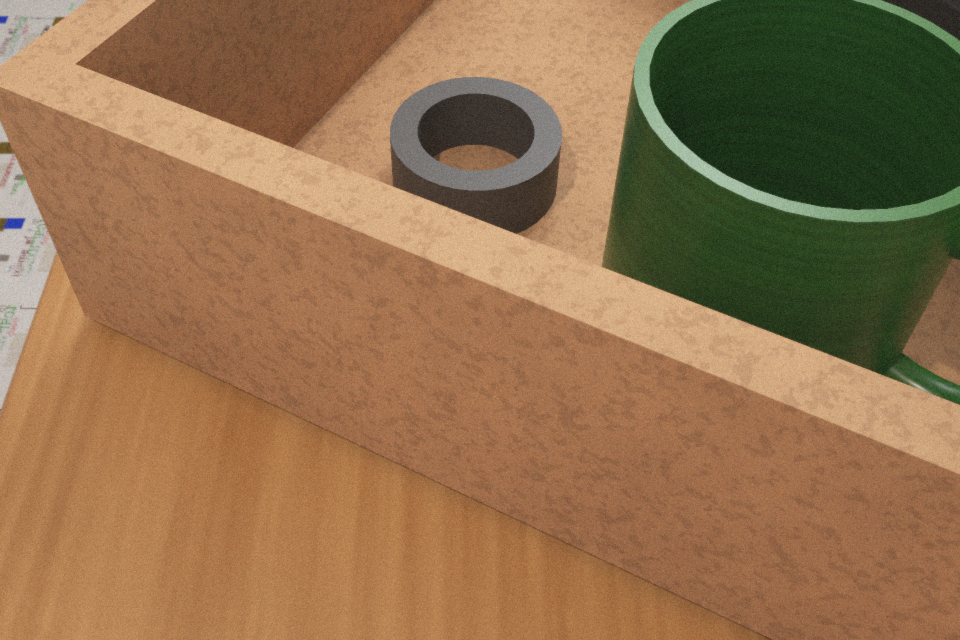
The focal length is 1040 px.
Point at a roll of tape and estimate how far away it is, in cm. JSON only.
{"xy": [484, 124], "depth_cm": 30.2}
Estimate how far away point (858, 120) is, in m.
0.240
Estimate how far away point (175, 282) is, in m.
0.232
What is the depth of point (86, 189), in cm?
22.1
